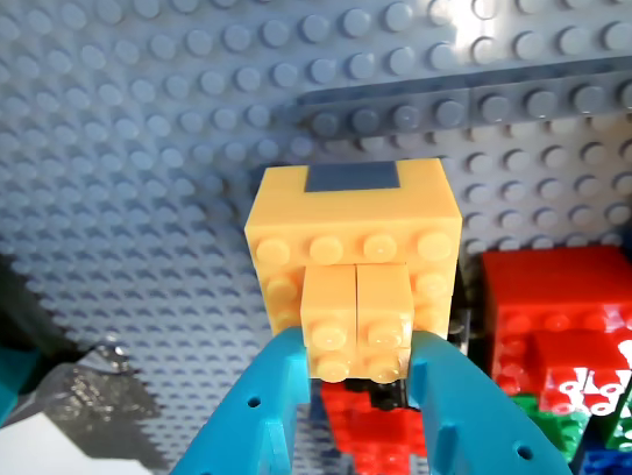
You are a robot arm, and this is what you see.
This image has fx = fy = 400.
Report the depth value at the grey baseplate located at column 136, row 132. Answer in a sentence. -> From the viewpoint of this photo, the grey baseplate located at column 136, row 132 is 9.1 centimeters away.
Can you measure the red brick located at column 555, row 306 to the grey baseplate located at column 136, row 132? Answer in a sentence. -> The red brick located at column 555, row 306 and the grey baseplate located at column 136, row 132 are 9.5 centimeters apart.
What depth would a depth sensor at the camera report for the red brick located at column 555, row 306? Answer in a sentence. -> From the lens, the red brick located at column 555, row 306 is about 8.0 centimeters away.
